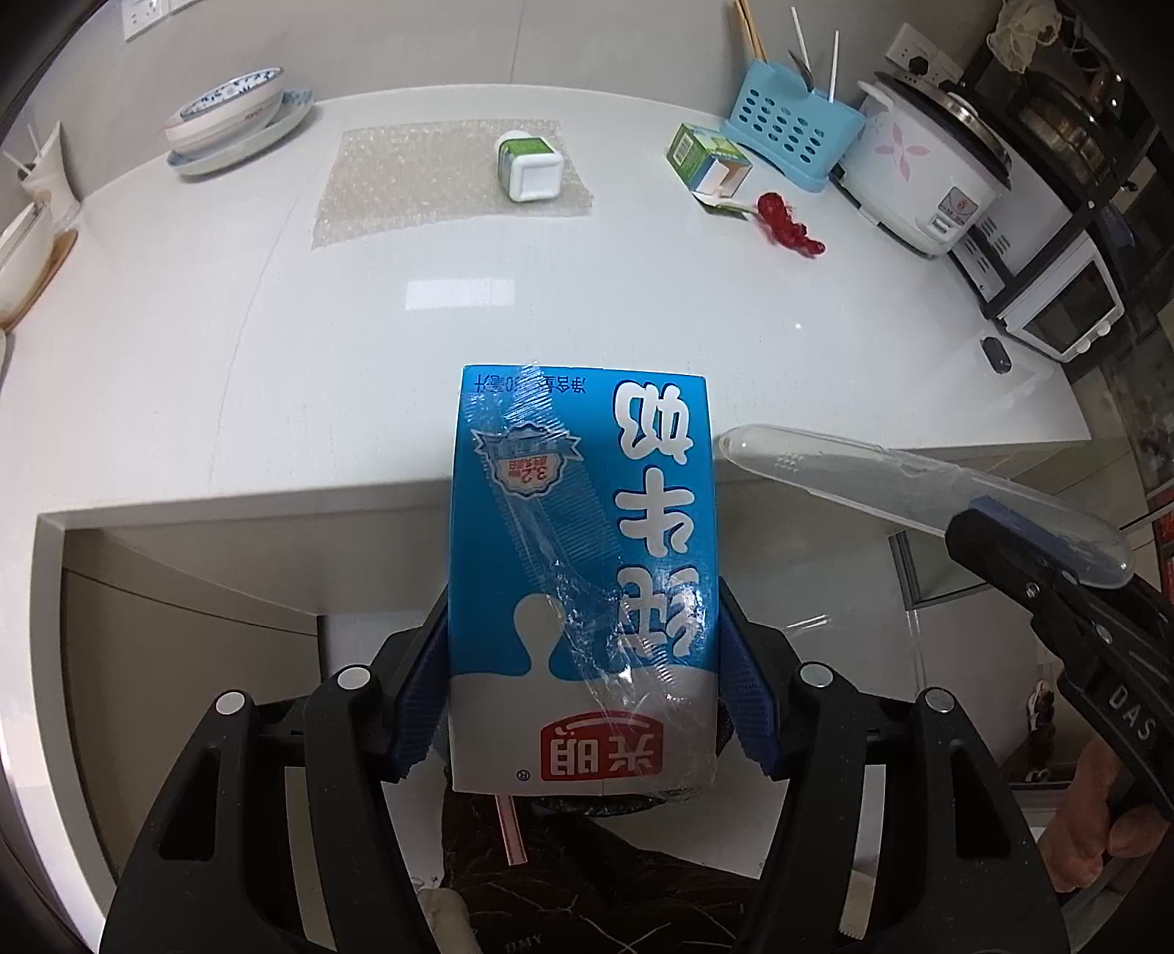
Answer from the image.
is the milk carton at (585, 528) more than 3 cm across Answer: Yes.
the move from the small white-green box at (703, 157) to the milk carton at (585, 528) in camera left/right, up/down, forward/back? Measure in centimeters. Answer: Left by 11.1 cm; down by 31.2 cm; back by 22.7 cm.
